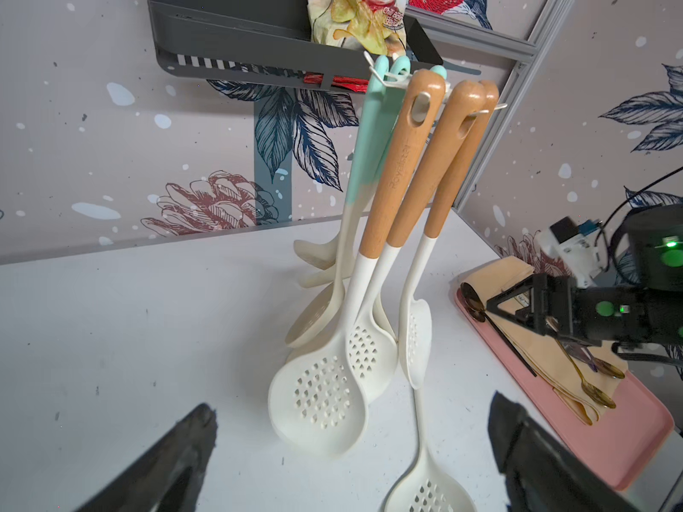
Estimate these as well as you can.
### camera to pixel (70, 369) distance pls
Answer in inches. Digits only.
15.7

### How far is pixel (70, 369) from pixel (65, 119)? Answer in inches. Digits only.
13.3

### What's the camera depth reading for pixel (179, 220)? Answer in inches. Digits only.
24.1

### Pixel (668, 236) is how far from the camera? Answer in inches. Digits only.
9.0

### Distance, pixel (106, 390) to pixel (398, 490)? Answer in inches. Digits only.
15.7

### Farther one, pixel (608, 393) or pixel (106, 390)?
pixel (608, 393)

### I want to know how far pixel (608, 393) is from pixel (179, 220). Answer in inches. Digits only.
35.6

